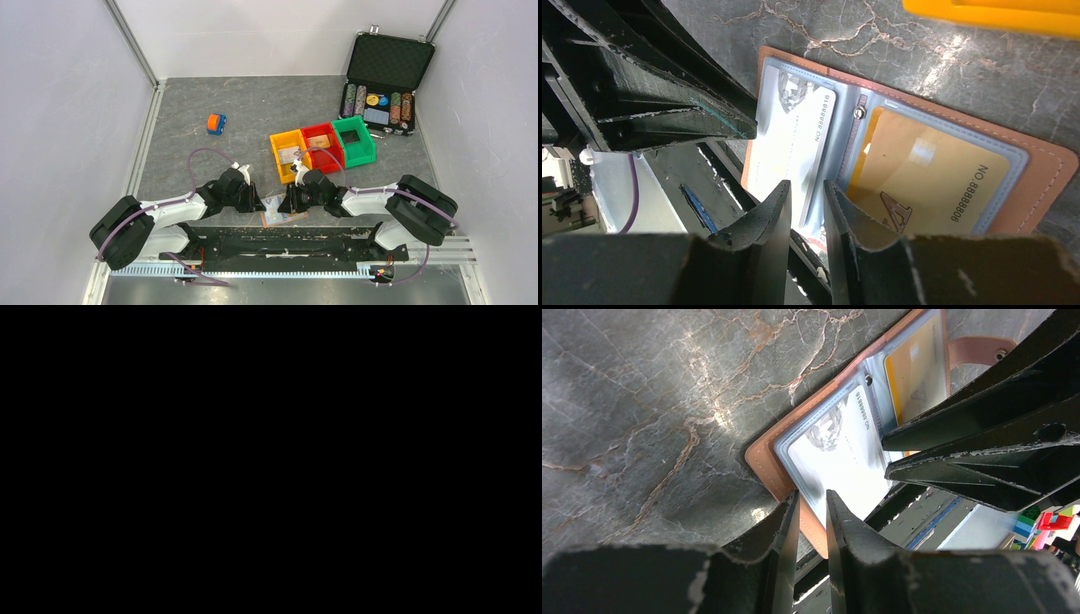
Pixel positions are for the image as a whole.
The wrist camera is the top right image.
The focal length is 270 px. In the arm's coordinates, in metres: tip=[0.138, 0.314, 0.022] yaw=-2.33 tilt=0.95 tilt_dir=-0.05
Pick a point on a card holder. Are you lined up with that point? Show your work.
Card holder: pixel (1043, 184)
Where the gripper would land if it went straight down: (816, 182)
Gap right in the picture ~ 0.097 m
Gap up in the picture ~ 0.019 m
Picture right, in the arm's axes = (cos(yaw), sin(yaw)) = (cos(-2.33), sin(-2.33)) = (-0.688, -0.725)
Picture up, in the arm's axes = (-sin(yaw), cos(yaw)) = (0.725, -0.688)
Move = gap right * picture right + gap up * picture up = 0.097 * (-0.688, -0.725) + 0.019 * (0.725, -0.688) = (-0.053, -0.083) m
Target = tip + move = (0.138, 0.314) + (-0.053, -0.083) = (0.085, 0.231) m
Length of the move = sqrt((-0.053)**2 + (-0.083)**2) = 0.098 m
Lined up (within 0.02 m)? 0.098 >= 0.02, so no
